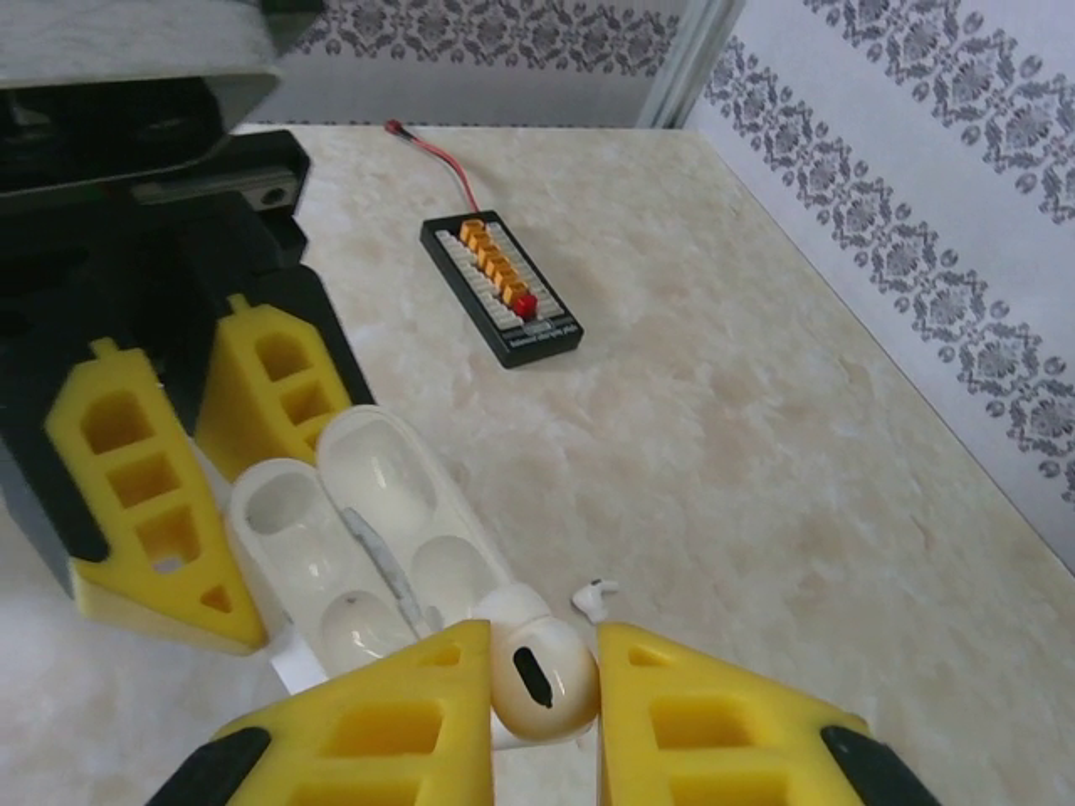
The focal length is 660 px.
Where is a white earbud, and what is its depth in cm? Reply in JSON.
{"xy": [588, 596], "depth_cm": 37.6}
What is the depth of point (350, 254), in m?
0.498
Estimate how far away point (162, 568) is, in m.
0.125
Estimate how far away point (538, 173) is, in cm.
63.4
